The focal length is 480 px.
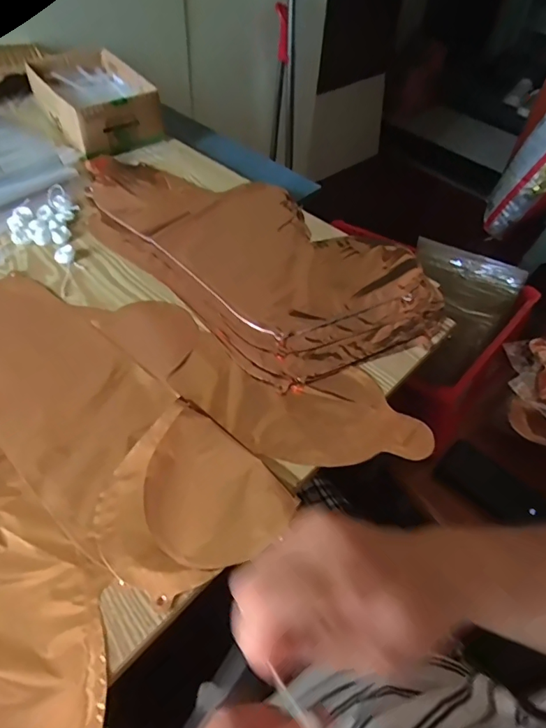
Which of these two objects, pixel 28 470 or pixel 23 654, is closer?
pixel 23 654

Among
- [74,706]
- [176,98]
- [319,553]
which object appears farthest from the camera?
[176,98]

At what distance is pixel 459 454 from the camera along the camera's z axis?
73.9 centimetres

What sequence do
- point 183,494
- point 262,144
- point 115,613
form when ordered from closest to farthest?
point 115,613 < point 183,494 < point 262,144

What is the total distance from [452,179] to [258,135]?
1.37 meters

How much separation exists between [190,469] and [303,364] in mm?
147

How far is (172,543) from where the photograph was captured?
33.1 centimetres

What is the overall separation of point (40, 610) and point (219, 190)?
1.722 ft

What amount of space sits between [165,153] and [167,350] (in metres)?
0.39

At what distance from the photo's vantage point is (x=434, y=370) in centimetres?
70.3

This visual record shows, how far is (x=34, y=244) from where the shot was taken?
0.55 metres

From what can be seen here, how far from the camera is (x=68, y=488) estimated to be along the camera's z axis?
0.36 m

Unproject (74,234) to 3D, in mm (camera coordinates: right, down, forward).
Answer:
(-238, -155, 571)

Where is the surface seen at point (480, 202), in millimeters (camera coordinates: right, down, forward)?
(887, -687, 2033)

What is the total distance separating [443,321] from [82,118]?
20.90 inches

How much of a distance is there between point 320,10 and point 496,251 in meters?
1.24

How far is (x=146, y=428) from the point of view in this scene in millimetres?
397

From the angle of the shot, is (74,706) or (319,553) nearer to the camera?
(319,553)

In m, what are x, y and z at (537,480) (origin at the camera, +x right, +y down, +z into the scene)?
(0.466, 0.205, 0.839)

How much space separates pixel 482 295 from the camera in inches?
32.61

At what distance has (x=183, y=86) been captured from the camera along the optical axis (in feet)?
3.66

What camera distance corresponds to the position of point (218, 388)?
0.43 meters

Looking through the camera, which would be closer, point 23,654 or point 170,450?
point 23,654
